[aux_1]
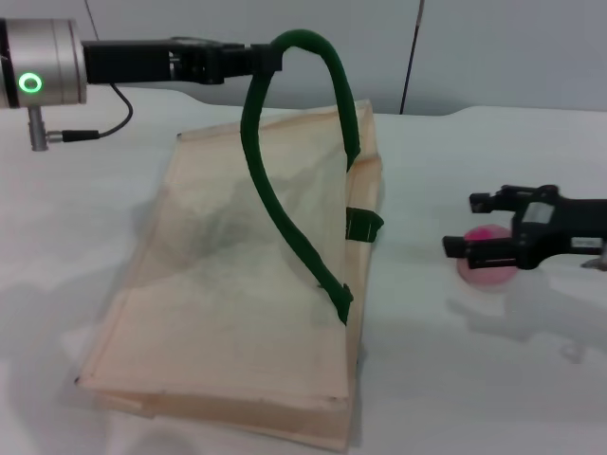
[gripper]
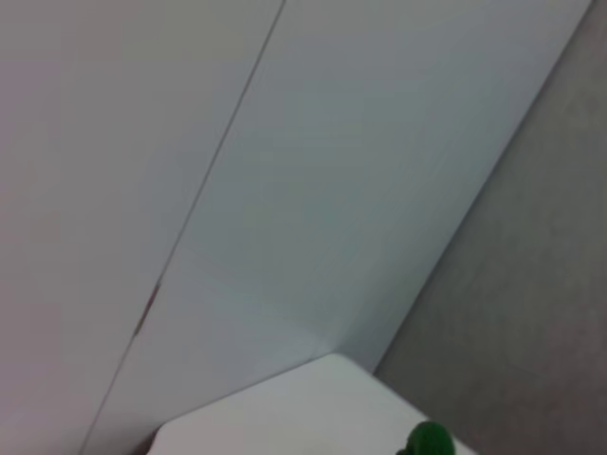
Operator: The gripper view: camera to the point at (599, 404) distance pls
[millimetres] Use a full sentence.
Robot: The point at (599, 404) has a depth from the camera of 925 millimeters.
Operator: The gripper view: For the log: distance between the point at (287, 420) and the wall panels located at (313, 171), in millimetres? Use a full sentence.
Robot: The point at (287, 420) and the wall panels located at (313, 171) are 273 millimeters apart.
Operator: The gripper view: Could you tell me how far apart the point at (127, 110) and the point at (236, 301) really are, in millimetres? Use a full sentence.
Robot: The point at (127, 110) and the point at (236, 301) sit about 235 millimeters from each other.
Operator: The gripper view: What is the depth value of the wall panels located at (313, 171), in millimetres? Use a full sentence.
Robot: Looking through the camera, the wall panels located at (313, 171) is about 487 millimeters away.
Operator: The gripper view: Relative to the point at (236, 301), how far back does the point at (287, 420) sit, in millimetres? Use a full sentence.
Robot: With the point at (236, 301) set to zero depth, the point at (287, 420) sits at 102 millimeters.
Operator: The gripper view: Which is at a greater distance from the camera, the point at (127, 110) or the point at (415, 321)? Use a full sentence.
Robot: For the point at (127, 110) versus the point at (415, 321), the deeper object is the point at (415, 321).
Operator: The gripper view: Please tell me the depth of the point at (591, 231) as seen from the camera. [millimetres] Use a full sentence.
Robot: From where the picture was taken, the point at (591, 231) is about 915 millimeters away.
